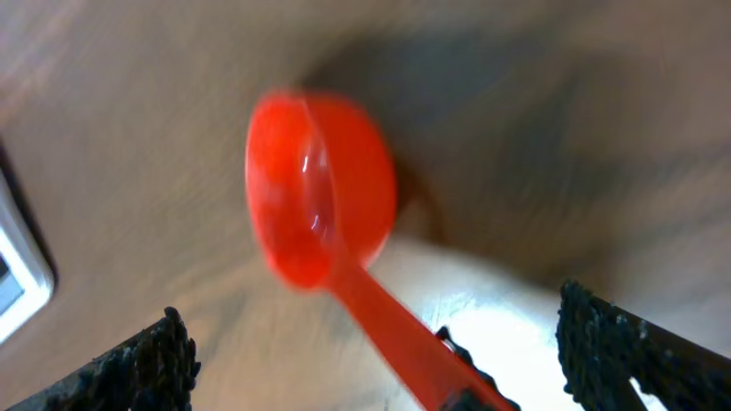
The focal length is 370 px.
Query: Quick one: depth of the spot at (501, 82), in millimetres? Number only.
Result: 128
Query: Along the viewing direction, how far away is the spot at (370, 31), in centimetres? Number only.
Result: 14.5
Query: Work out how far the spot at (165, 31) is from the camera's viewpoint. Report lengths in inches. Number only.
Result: 7.3
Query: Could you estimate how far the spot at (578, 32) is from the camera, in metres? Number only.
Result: 0.119
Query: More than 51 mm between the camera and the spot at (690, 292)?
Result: Yep.
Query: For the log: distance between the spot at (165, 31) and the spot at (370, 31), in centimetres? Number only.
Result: 11.2
